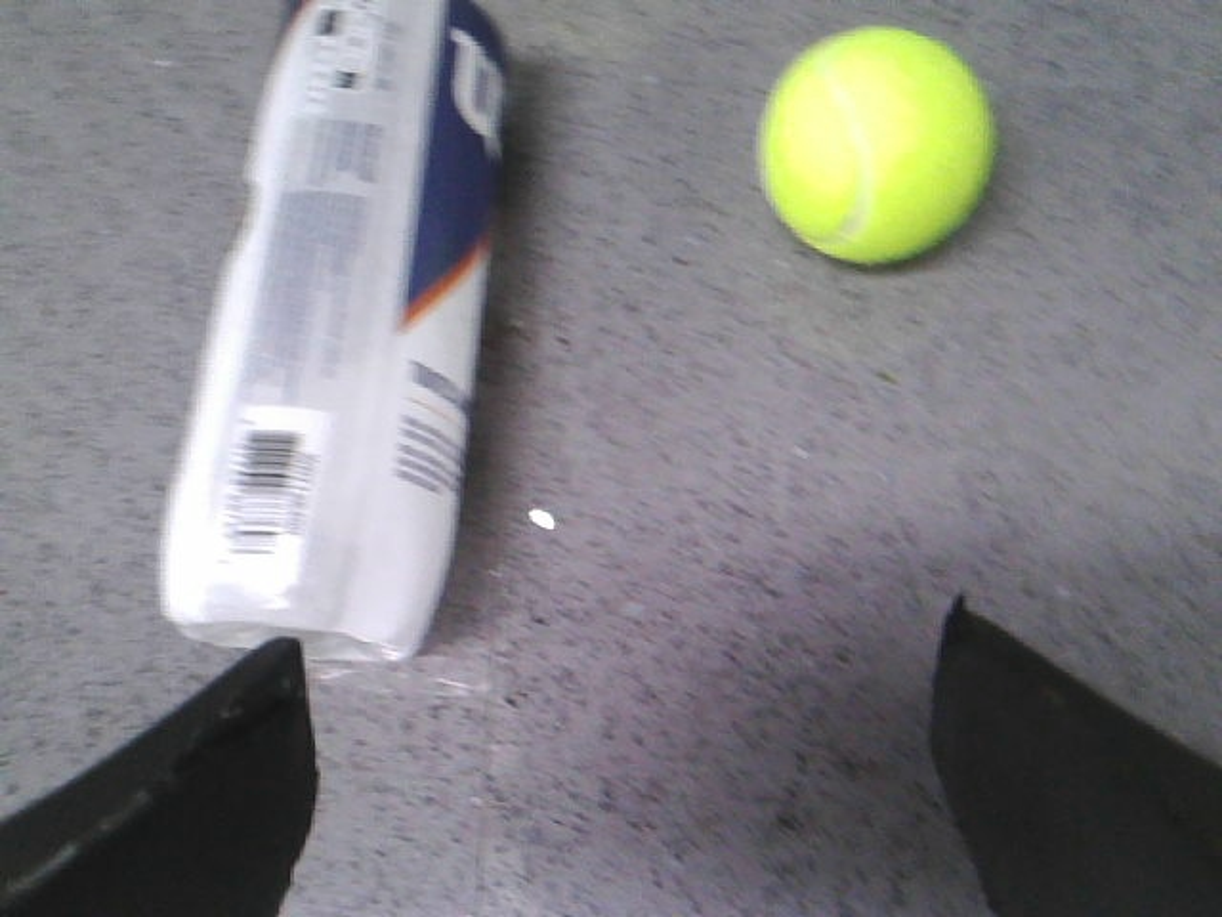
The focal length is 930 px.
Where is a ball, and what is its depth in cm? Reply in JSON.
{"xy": [875, 142], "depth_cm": 26.0}
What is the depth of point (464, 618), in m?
0.277
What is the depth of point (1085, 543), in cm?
26.1
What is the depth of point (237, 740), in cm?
9.5
